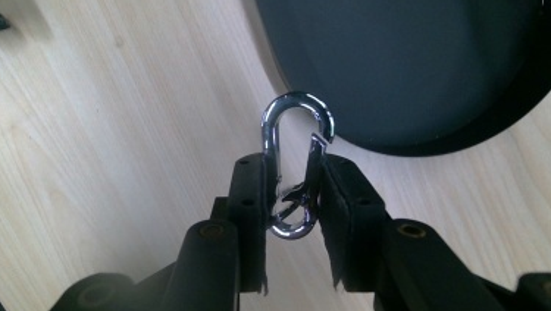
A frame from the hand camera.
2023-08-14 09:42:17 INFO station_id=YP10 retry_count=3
- what depth is point x=539, y=244 at
Use meters.
= 0.214
- whats closer to the camera point x=341, y=194 or point x=460, y=217
= point x=341, y=194
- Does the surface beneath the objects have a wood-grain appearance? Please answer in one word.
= Yes
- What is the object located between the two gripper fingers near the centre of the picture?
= A shiny metal carabiner clip
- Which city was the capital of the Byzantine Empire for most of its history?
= Constantinople
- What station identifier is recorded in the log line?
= YP10
- If I'm looking through this camera, how far away is the shiny metal carabiner clip at x=299, y=132? Use meters.
= 0.193
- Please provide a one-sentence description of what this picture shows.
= A black robotic gripper holds a shiny metal carabiner clip above a light wood-grain surface, beside a dark pan-like container.
